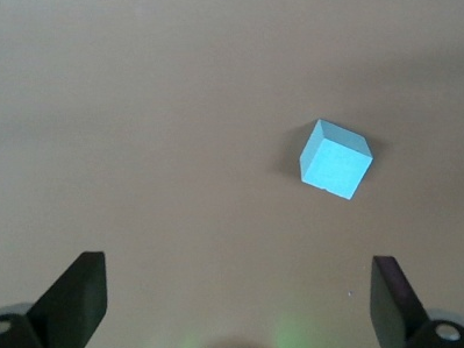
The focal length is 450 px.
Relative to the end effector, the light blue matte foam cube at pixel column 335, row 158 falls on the right.
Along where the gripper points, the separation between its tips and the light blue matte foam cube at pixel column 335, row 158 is 33.7 cm.
